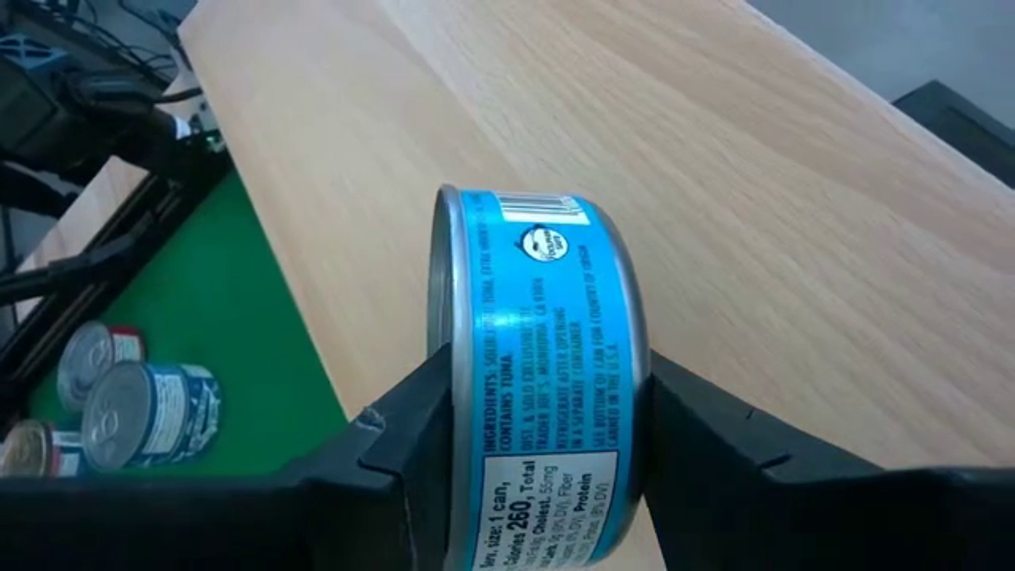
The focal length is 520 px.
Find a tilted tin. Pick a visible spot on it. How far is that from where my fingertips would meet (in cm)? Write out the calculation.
Where the fingertips would meet: at (555, 371), depth ~ 10.9 cm
Tilted tin: at (536, 373), depth ~ 8.4 cm
Ahead = object depth - fingertip depth = 8.4 - 10.9 = -2.5 cm
Right of the fingertips ~ -0.5 cm
Down from the fingertips ~ -0.4 cm
Distance = sqrt(ahead**2 + right**2 + down**2) = sqrt((-2.5)**2 + (-0.5)**2 + (-0.4)**2) = 2.6 cm
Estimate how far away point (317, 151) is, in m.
0.230
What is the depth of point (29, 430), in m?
0.486
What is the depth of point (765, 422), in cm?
7.1
